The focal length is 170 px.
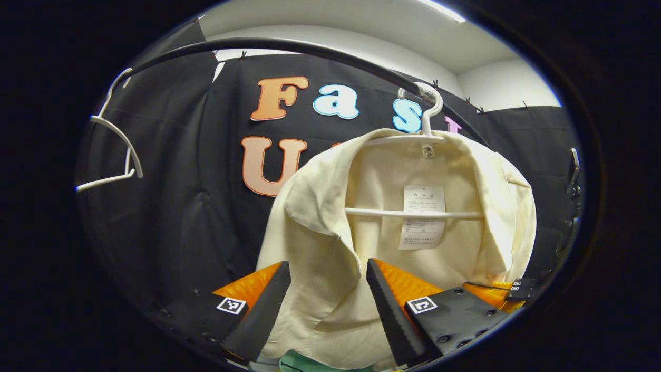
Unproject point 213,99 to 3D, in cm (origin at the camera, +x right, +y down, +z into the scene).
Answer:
(-49.5, -41.9, 49.7)

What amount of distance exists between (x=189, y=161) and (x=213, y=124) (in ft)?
0.643

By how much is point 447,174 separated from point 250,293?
9.78 inches

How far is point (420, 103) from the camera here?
60.4cm

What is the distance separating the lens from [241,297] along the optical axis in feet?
0.226

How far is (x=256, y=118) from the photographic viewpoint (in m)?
0.546

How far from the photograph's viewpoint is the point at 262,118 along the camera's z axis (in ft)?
1.797

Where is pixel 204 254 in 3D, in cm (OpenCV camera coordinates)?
(-52.4, 32.3, 49.7)

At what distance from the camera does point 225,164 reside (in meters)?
0.578

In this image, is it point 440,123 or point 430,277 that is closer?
point 430,277

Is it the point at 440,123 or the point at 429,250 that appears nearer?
the point at 429,250

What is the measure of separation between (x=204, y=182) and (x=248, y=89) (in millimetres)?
470

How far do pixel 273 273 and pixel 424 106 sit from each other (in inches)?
33.36

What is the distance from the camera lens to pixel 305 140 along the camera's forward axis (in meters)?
0.561

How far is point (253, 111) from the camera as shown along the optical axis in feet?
1.787

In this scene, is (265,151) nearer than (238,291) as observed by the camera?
No

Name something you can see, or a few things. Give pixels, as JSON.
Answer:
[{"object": "black rail", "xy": [287, 46]}, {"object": "white hanger", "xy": [413, 212]}, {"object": "cream shirt", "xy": [329, 248]}]

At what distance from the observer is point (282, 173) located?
558 millimetres
